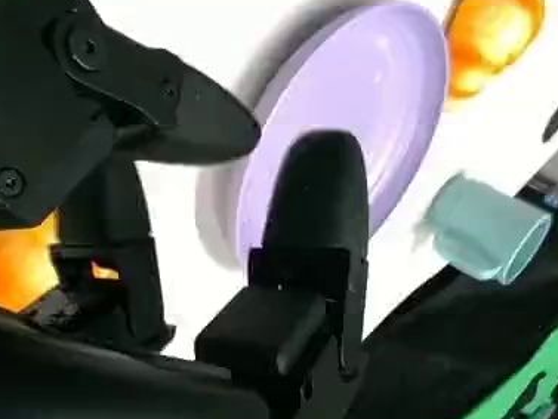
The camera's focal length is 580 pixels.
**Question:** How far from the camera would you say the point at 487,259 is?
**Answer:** approximately 53.5 centimetres

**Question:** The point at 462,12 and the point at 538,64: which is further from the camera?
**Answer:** the point at 538,64

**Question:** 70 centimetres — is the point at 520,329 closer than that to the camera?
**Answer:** nope

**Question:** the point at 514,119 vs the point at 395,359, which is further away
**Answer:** the point at 395,359

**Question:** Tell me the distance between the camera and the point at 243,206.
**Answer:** approximately 32.6 centimetres

